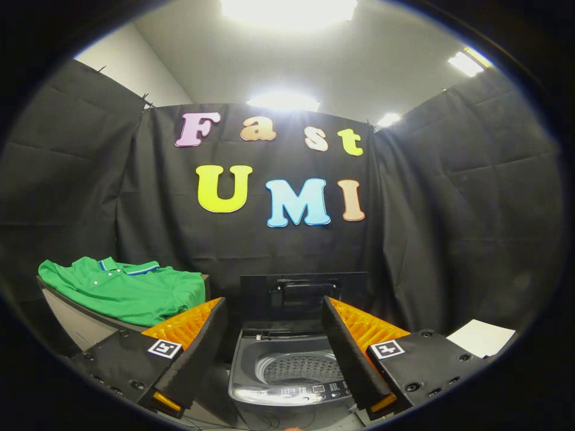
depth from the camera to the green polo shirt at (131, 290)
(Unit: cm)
About 25.0 centimetres.
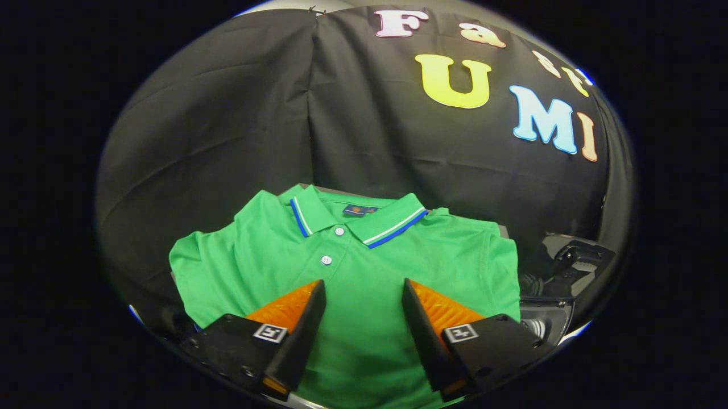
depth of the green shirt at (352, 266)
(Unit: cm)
About 16.6 centimetres.
